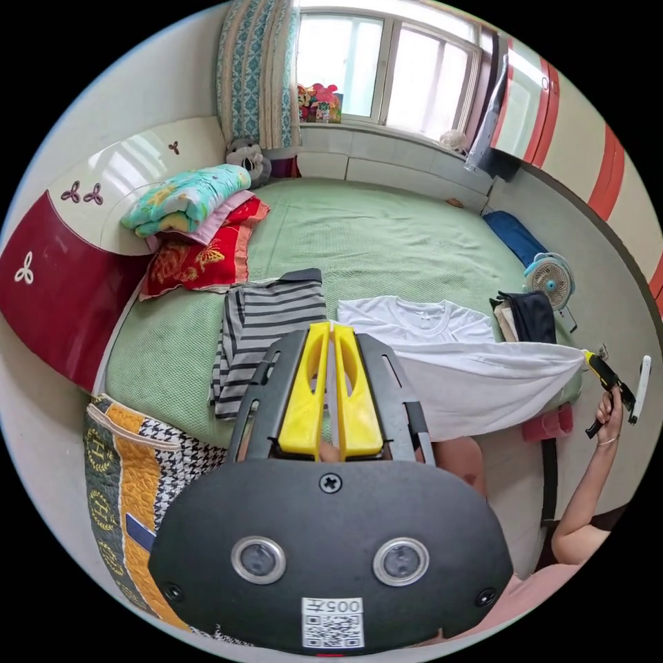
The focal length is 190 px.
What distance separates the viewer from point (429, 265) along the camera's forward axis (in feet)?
2.62

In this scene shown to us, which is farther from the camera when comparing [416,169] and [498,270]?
[416,169]

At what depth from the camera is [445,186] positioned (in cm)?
135.0

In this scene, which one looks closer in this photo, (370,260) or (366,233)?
(370,260)

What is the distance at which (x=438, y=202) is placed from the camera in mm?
1370

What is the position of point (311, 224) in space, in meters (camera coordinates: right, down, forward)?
(-0.116, -0.573, 0.913)

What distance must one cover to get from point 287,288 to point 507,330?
2.728ft

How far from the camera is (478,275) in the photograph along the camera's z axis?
0.81m

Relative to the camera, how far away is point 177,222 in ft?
1.59

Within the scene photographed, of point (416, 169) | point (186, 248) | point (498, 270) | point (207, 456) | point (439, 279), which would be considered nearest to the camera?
point (207, 456)

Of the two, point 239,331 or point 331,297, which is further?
point 331,297

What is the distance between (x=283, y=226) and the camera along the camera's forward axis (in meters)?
0.89

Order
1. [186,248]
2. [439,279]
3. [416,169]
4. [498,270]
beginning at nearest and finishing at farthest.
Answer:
[186,248], [439,279], [498,270], [416,169]

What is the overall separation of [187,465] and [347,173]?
2076mm

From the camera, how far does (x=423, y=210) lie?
1.20m

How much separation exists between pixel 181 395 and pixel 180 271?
477 millimetres

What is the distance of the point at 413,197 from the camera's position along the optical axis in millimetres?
1341

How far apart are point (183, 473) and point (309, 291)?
25.85 inches

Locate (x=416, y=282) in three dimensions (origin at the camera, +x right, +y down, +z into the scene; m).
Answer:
(0.330, -0.208, 0.725)

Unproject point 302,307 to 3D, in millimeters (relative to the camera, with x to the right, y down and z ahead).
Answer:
(-92, -79, 562)

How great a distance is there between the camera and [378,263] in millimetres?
760

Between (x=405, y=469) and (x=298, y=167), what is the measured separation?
1.93m

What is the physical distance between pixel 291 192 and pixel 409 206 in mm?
868
